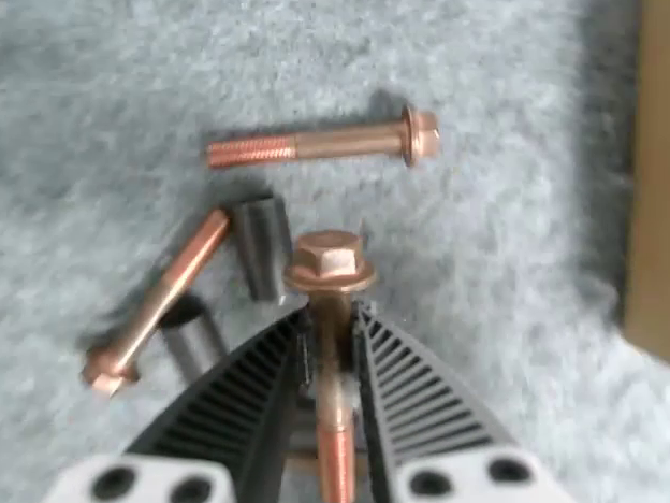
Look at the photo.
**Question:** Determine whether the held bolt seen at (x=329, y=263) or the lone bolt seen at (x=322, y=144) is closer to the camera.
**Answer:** The held bolt.

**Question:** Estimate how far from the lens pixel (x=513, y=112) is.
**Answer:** 16.6 cm.

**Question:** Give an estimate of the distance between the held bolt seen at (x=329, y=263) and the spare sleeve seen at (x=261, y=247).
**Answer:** 4.2 cm.

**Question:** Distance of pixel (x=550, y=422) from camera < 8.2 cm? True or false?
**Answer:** False.

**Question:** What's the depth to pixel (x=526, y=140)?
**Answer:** 16.9 cm.

